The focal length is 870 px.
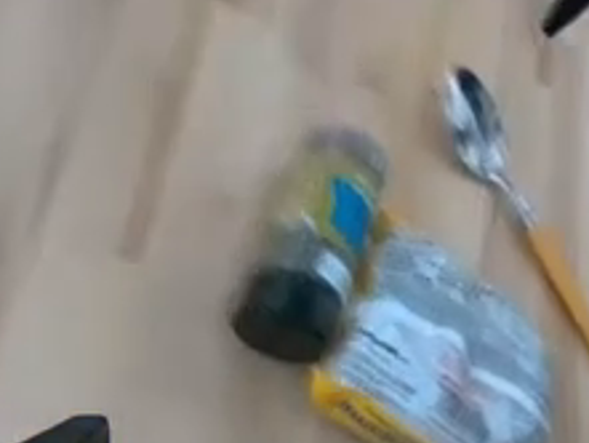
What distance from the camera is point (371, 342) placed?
14.36 inches

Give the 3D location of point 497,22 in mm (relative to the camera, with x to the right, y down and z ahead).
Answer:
(128, -124, 553)

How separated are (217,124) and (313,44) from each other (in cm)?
8.4

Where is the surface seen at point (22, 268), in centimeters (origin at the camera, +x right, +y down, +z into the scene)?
(-10.9, 1.9, 35.1)

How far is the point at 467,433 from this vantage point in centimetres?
36.3

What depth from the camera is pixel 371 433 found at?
14.66 inches

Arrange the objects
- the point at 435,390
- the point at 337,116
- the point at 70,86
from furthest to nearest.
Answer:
the point at 337,116
the point at 70,86
the point at 435,390

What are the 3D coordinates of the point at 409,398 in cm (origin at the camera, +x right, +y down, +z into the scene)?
(4.8, 7.5, 35.7)

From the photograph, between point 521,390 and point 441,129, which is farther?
point 441,129

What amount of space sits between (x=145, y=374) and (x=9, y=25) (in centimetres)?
16.6

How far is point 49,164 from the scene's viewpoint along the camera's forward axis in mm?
375

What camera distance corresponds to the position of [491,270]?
0.468 meters

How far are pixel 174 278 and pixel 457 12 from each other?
26.8 cm

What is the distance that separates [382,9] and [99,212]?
22.2 centimetres

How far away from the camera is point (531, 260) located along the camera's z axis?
1.592 feet

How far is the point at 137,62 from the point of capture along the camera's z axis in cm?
41.6

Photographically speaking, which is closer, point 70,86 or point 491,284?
point 70,86

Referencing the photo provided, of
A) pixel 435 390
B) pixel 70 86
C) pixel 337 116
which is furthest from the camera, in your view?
pixel 337 116

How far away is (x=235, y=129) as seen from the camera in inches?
16.82

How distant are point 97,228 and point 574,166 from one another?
30.6 centimetres

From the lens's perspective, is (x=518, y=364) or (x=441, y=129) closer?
(x=518, y=364)

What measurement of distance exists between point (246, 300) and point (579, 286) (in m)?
0.228

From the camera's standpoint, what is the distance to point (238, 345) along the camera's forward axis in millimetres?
381
